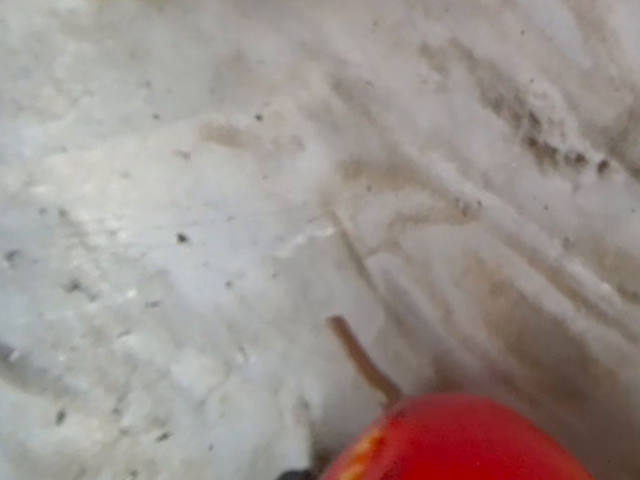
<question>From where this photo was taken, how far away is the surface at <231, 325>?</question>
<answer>10.6 centimeters.</answer>
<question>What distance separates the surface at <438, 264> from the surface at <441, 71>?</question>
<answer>2.7 centimeters.</answer>
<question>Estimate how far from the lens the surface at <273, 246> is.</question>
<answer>10.3 centimeters.</answer>
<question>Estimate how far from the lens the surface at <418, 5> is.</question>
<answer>9.1 centimeters.</answer>
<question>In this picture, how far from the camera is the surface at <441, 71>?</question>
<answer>9.3 centimeters.</answer>
